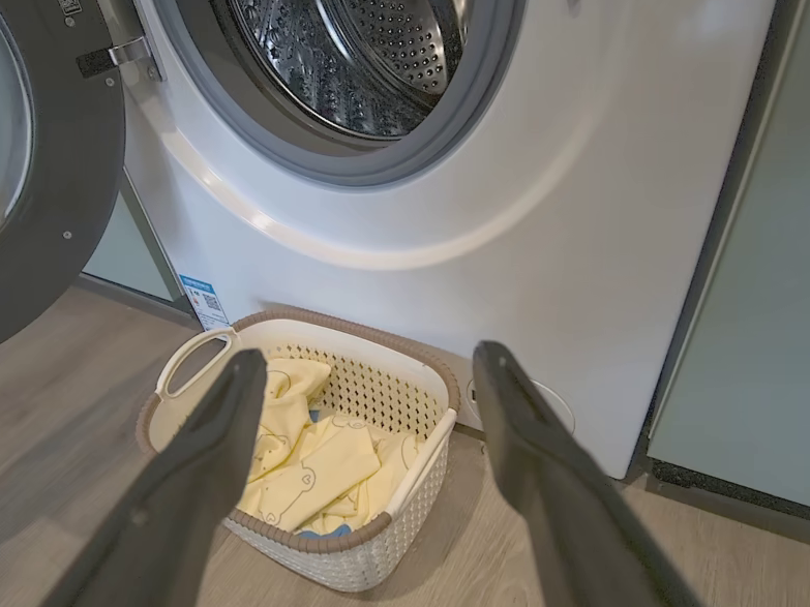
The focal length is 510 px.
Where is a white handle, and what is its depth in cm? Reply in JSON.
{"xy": [201, 339], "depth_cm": 55.2}
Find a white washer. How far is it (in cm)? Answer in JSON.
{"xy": [522, 246], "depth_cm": 38.7}
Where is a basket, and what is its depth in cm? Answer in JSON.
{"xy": [389, 383], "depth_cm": 55.7}
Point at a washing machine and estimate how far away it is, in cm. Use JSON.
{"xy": [338, 165], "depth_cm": 45.8}
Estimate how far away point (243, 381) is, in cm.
9.1
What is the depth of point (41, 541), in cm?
58.1
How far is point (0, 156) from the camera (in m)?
0.427
